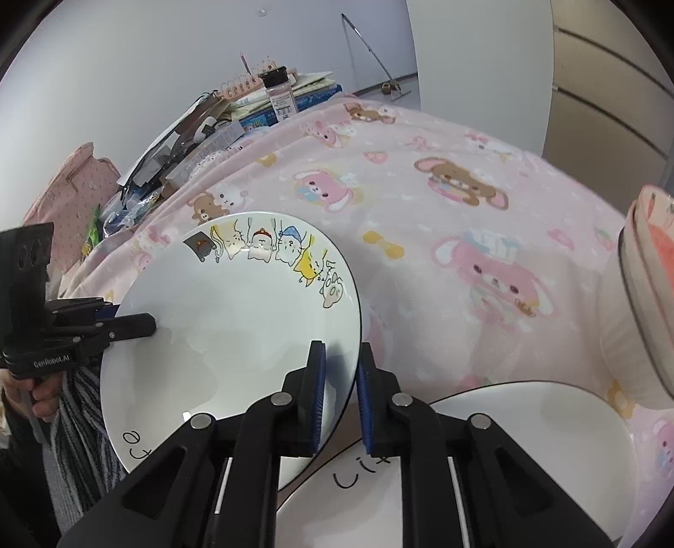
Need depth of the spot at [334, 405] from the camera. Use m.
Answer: 0.102 m.
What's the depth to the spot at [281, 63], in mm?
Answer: 1782 mm.
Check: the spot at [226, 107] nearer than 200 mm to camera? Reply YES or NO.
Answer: NO.
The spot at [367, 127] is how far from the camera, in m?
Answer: 0.301 m.
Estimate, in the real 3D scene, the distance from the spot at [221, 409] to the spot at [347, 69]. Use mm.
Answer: 3096 mm.
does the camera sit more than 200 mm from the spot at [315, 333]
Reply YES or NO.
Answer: NO.
